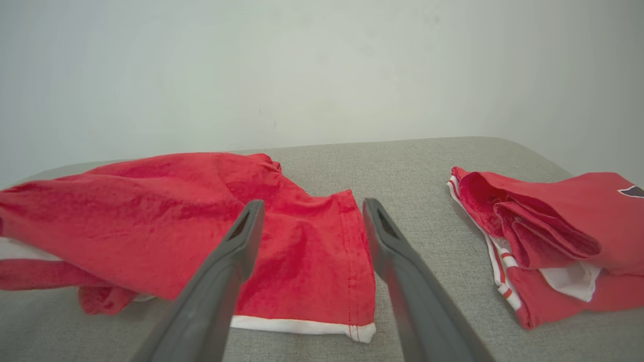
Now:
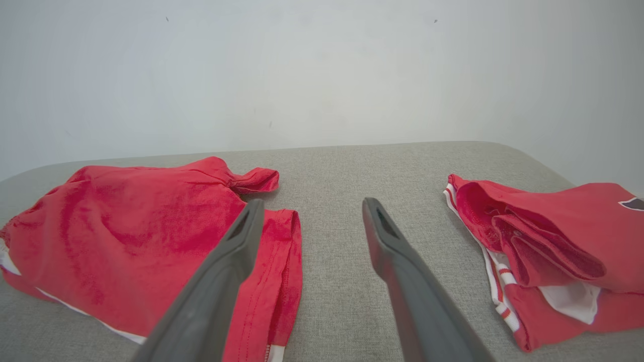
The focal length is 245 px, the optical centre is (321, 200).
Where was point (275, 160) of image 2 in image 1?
[283, 157]
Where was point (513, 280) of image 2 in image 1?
[514, 263]
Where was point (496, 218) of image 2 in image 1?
[497, 205]
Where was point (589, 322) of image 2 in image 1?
[588, 299]
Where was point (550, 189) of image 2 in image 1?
[552, 181]
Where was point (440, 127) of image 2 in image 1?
[443, 124]
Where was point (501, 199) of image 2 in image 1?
[502, 187]
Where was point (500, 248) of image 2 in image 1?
[502, 234]
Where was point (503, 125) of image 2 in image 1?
[506, 121]
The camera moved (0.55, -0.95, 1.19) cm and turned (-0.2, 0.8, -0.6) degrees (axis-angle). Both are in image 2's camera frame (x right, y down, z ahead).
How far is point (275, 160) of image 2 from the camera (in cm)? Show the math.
In image 1: (283, 157)
Lens distortion: small
Without the rotation = (283, 157) rotated by (0.2, -0.8, 0.6) degrees = (280, 156)
Parallax in x = 280 - 275 = 5 px, too small to triangulate
Depth ≈ 41.0 cm
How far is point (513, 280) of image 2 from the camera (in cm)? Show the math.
In image 1: (514, 263)
Lens distortion: small
Without the rotation = (514, 263) rotated by (0.2, -0.8, 0.6) degrees = (508, 263)
Parallax in y = 263 - 280 = -17 px
Pixels from centre = 263 - 200 = 63 px
Depth = (focal length * move down - pixels from centre * move ahead) / parallax = (245 * (-0.95) - 63 * 1.19) / (-17) = (-232.75 - 74.97) / (-17) = -307.72 / (-17) = 18.1 cm
